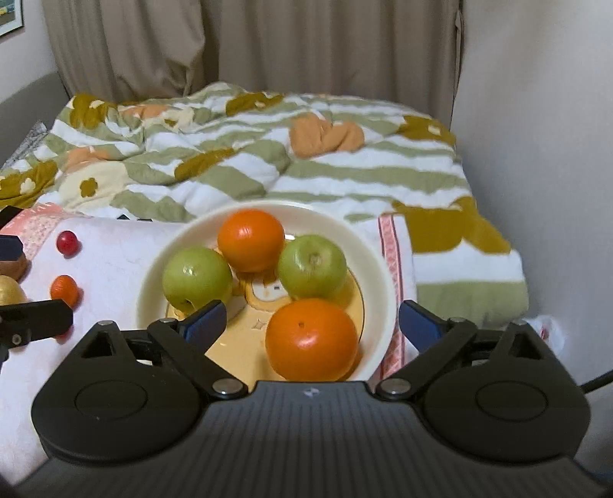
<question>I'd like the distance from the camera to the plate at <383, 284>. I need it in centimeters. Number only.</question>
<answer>20.5</answer>
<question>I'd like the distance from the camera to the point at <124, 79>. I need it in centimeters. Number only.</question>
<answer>106.2</answer>
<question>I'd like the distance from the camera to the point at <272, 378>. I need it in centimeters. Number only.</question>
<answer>17.9</answer>
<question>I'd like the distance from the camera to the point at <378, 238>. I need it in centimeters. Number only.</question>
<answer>29.2</answer>
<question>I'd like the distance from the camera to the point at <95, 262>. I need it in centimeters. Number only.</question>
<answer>25.5</answer>
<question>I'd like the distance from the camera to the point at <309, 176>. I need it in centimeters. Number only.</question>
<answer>69.6</answer>
